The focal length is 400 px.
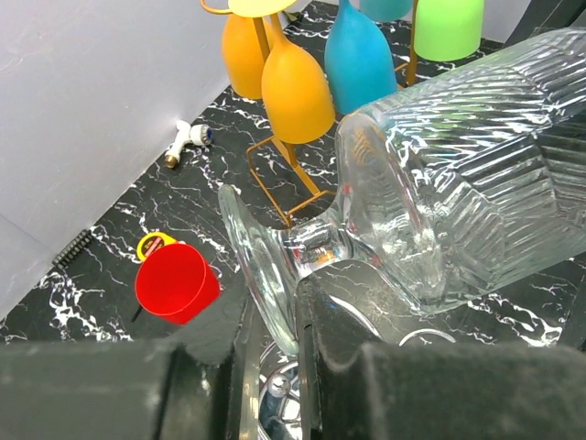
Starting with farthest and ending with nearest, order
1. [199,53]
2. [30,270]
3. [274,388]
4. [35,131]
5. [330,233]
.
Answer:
[199,53]
[30,270]
[35,131]
[274,388]
[330,233]

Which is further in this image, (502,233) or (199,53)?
(199,53)

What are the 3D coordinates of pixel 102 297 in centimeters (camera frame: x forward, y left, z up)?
(62.2, 30.5, -12.3)

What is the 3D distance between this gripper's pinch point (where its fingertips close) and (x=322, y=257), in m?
0.033

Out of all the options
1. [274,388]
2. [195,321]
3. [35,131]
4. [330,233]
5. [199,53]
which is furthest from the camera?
[199,53]

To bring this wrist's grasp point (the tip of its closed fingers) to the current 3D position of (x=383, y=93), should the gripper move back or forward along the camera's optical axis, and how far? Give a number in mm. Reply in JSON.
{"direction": "forward", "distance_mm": 319}

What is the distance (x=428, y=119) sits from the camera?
0.341ft

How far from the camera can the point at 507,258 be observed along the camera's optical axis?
0.338ft

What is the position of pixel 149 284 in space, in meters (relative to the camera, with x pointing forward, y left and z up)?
(0.447, 0.164, -0.074)

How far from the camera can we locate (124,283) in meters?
0.628

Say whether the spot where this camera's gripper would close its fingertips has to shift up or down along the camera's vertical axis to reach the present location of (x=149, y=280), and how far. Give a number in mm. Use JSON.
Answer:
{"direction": "down", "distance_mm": 50}

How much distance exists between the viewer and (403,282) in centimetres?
11.0

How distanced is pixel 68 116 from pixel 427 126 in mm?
630

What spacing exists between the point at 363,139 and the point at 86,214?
2.261 feet

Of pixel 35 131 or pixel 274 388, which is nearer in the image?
pixel 274 388

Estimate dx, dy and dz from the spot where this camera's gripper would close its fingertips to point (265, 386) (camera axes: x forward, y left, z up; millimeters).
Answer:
(360, 31, -196)

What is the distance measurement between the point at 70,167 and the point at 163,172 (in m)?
0.161

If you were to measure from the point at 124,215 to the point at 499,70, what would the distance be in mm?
693

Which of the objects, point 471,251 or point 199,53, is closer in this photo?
point 471,251

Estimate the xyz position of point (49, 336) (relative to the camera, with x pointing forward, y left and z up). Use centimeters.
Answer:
(60.0, 37.7, -18.1)

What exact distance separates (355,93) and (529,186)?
39.2 cm

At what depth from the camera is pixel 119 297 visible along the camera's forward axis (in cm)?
61.7

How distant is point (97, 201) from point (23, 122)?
186 millimetres

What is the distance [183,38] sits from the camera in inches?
27.89

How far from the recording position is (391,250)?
0.109 meters

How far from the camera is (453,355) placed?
0.033m

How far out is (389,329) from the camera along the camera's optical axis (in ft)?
1.726
